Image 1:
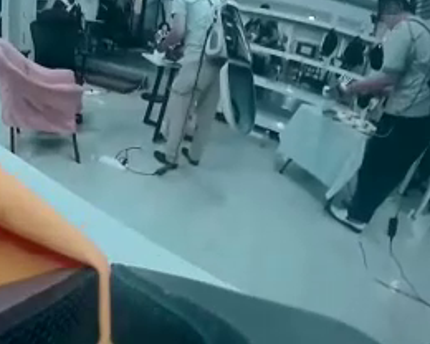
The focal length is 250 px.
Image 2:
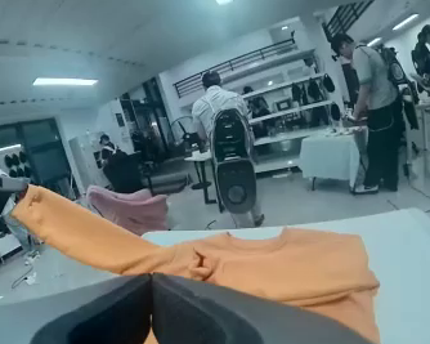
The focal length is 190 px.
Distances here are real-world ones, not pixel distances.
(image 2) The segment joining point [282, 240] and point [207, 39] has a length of 4.22 m.
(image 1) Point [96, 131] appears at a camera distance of 2.14 m.
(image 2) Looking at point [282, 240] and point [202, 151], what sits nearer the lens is point [282, 240].
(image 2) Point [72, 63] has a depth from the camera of 2.35 m.
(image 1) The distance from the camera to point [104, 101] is 2.89 m.
